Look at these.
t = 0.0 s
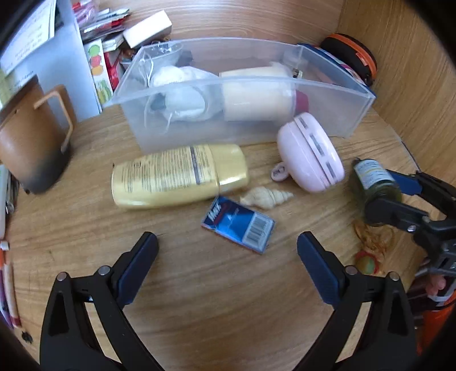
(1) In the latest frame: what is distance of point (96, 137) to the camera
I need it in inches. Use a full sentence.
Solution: Point (96, 137) has a depth from the camera of 6.5 inches.
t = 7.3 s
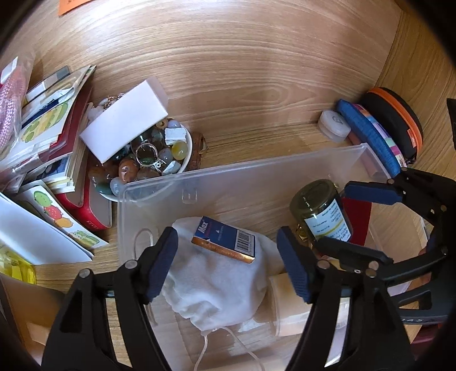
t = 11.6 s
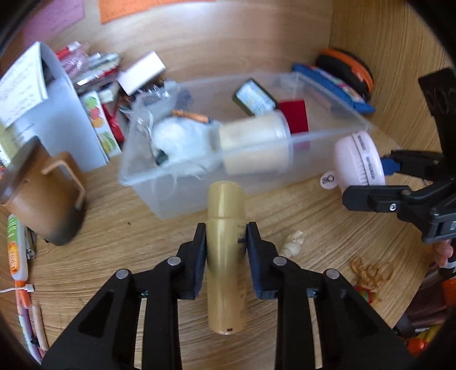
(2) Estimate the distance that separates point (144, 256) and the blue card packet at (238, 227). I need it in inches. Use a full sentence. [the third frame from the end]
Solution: Point (144, 256) and the blue card packet at (238, 227) are 2.5 inches apart.
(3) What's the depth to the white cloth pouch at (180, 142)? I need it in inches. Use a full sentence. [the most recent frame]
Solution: Looking through the camera, the white cloth pouch at (180, 142) is about 6.6 inches away.
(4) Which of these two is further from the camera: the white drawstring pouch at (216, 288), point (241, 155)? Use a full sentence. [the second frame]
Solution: Checking the white drawstring pouch at (216, 288) against point (241, 155), the farther from the camera turns out to be point (241, 155).
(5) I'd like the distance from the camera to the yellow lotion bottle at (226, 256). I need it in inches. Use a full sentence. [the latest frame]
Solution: The camera depth at the yellow lotion bottle at (226, 256) is 3.9 inches.
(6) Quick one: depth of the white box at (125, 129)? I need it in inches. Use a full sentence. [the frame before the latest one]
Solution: Relative to the camera, the white box at (125, 129) sits at a depth of 4.4 inches.
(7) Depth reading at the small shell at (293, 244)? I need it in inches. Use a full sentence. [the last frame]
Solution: Along the camera's viewing axis, the small shell at (293, 244) is 5.4 inches out.
